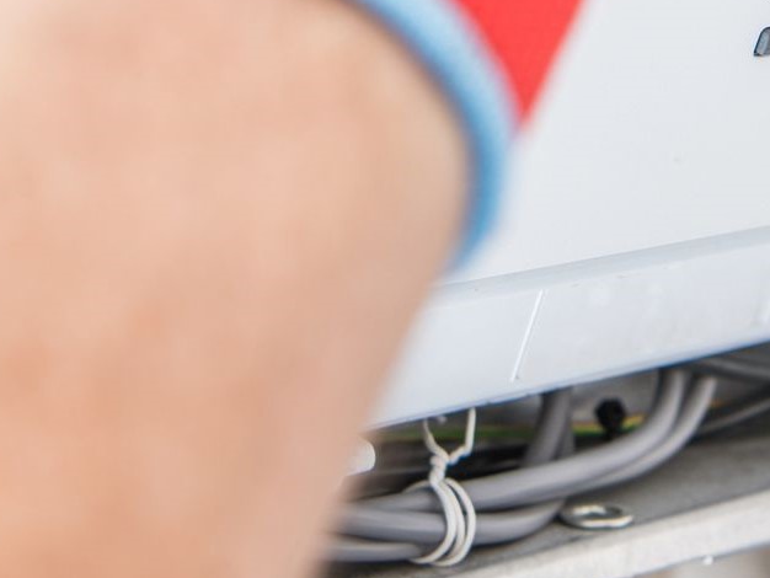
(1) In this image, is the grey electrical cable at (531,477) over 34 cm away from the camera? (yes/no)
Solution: Yes.
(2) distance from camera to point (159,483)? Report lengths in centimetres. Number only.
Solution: 35.8
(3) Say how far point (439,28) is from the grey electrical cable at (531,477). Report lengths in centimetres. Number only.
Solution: 35.4
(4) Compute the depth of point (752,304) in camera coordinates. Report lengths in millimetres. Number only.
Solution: 723
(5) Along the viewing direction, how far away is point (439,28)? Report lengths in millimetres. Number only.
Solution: 387
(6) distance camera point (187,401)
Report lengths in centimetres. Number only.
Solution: 36.1
